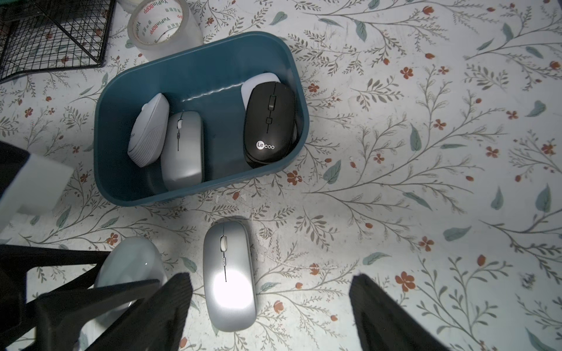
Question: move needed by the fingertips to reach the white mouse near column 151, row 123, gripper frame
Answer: 15.3 cm left, 2.9 cm up, 18.0 cm forward

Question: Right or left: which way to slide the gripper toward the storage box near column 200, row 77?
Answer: left

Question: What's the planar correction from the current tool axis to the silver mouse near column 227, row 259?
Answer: 5.3 cm left, 9.3 cm down

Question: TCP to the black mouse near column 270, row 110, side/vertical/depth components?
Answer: 0.5 cm left, 4.7 cm up, 16.2 cm forward

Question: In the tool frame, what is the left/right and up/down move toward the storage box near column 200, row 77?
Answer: 10.4 cm left, 7.6 cm up

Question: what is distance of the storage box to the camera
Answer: 27.4 cm

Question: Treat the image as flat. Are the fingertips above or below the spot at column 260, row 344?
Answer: above

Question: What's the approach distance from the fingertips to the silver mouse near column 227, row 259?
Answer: 9.5 cm

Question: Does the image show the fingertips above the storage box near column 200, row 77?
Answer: no

